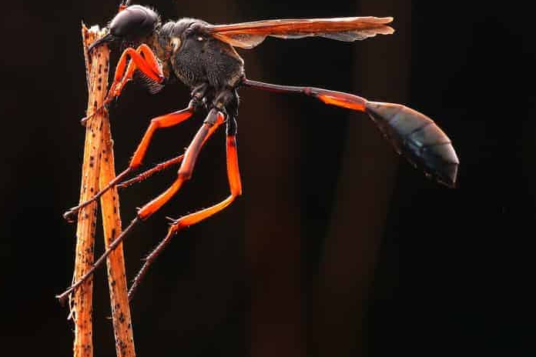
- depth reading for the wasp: 1.9 inches.
